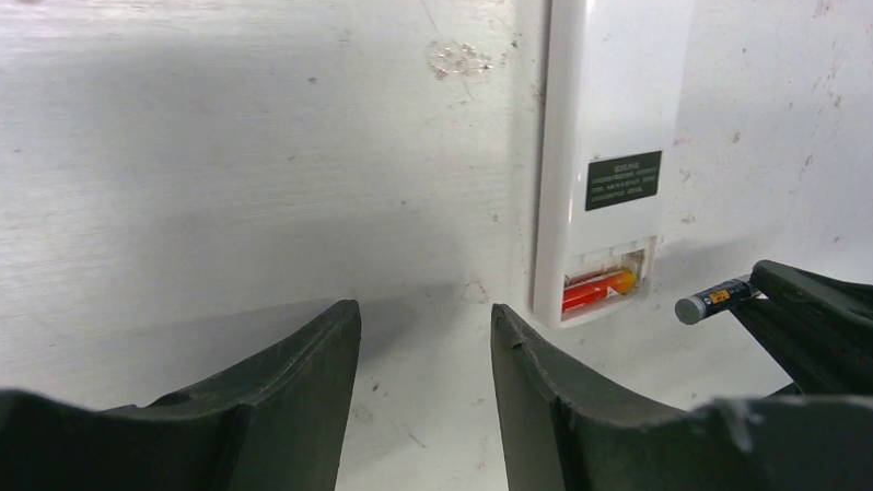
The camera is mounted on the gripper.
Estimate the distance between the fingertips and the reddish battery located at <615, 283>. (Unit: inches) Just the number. 3.5
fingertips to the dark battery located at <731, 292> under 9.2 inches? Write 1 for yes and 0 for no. 1
